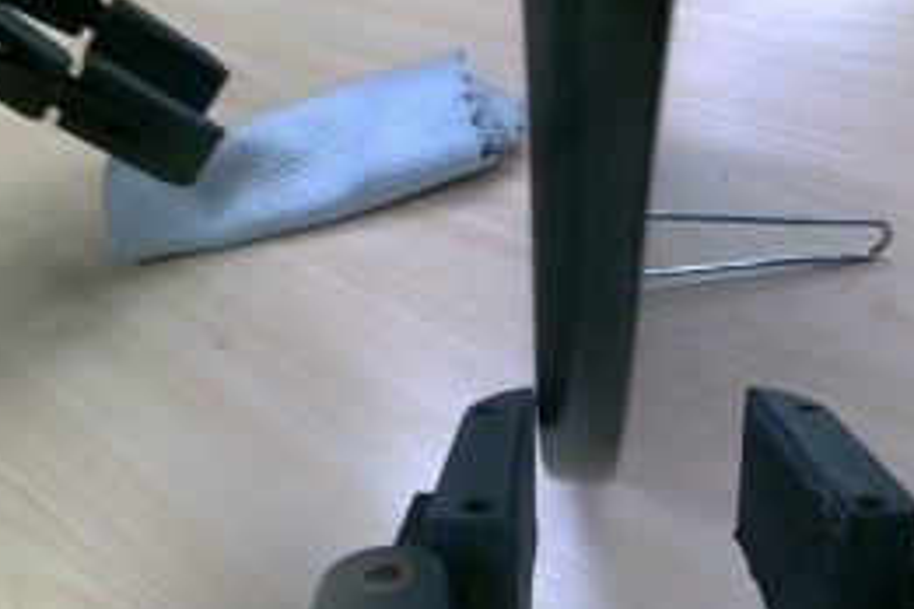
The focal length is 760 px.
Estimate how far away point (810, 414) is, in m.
0.09
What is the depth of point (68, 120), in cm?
21.3
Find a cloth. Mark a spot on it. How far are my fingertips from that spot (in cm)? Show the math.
Where the fingertips would meet: at (633, 449), depth: about 11.2 cm
Cloth: at (355, 148), depth: about 25.0 cm
Forward = object depth - fingertip depth = 25.0 - 11.2 = 13.8 cm
Right of the fingertips: about -8.1 cm
Down from the fingertips: about -9.1 cm
Straight-line distance = sqrt(forward^2 + right^2 + down^2) = sqrt(13.8^2 + (-8.1)^2 + (-9.1)^2) = 18.4 cm
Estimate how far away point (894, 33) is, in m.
0.27
